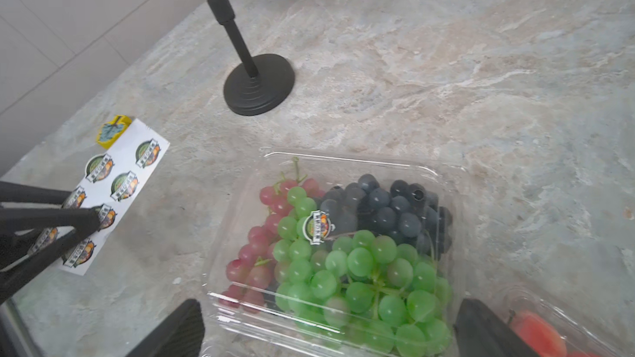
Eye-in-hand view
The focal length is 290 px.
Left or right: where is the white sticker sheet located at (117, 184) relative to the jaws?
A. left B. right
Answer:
A
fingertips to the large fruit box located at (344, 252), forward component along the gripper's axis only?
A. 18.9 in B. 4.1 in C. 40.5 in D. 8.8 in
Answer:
B
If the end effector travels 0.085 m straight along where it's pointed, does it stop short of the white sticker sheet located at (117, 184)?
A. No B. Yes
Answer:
B
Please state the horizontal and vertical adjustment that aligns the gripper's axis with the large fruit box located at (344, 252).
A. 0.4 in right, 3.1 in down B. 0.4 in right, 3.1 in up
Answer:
A
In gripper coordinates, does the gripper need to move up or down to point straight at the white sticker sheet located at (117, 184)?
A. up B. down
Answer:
B
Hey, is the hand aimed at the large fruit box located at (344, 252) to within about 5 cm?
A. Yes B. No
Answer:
B
